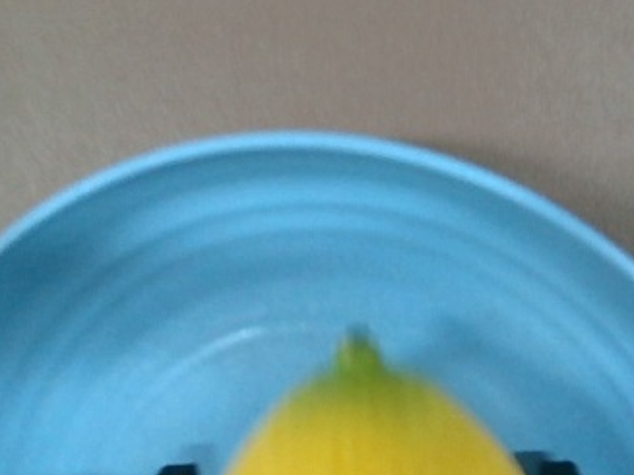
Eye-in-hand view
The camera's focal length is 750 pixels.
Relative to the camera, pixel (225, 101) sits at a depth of 0.179 m.
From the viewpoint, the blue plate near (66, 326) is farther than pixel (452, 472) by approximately 0.052 m.
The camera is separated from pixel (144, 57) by 0.184 m.
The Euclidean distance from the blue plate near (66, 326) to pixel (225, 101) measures 0.062 m.
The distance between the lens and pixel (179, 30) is 0.181 m.
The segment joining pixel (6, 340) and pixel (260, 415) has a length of 0.059 m.
